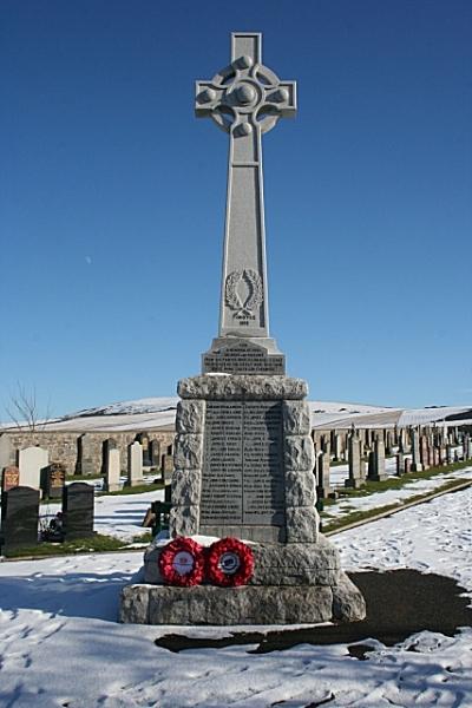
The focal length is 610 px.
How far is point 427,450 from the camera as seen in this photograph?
28.0 meters

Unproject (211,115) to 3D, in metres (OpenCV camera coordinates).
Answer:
(-0.28, -2.73, 6.91)

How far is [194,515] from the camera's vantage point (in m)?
5.62

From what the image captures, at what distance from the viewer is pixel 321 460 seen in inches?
653

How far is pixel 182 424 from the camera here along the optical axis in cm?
580

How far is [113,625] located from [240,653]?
1.23 m

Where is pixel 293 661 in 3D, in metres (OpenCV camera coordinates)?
(0.39, 2.12, 4.18)

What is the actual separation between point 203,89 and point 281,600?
5.47m

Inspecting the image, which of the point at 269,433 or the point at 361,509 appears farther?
the point at 361,509

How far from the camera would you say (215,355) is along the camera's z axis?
6.28 metres

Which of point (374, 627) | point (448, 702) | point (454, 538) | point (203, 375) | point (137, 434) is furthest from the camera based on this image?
point (137, 434)

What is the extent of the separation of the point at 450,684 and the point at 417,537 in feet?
20.4

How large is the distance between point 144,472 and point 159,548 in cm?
1974

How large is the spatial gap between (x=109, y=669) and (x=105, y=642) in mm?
549

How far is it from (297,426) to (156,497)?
11133mm

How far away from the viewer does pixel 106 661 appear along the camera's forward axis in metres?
4.23

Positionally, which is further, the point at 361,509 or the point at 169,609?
the point at 361,509

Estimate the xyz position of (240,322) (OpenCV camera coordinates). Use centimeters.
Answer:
(4, -34, 649)

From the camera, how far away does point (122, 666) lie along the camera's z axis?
4.14 m

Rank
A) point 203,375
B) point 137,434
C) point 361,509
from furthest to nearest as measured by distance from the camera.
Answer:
point 137,434 > point 361,509 > point 203,375

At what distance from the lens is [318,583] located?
5.25 m

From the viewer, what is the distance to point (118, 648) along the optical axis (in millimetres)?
4477

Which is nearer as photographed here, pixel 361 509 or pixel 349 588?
pixel 349 588
